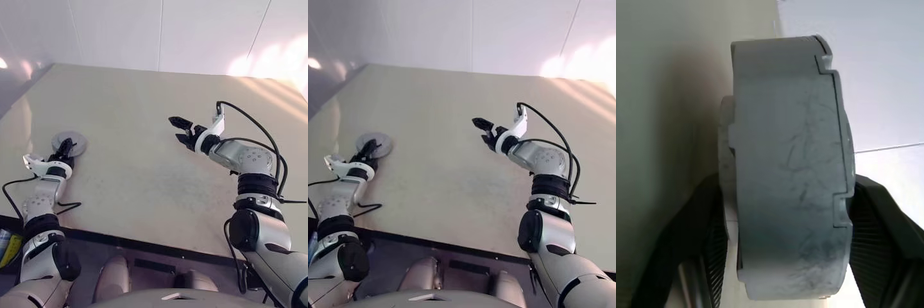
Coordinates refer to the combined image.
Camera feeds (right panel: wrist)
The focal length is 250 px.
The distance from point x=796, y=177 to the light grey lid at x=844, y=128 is 1.9 centimeters.
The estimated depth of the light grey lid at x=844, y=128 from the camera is 7.0 centimeters.
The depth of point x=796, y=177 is 6.5 centimeters.
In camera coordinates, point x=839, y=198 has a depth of 6.6 centimeters.
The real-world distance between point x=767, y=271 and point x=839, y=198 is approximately 2.9 centimeters.
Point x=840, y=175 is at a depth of 6.7 centimeters.
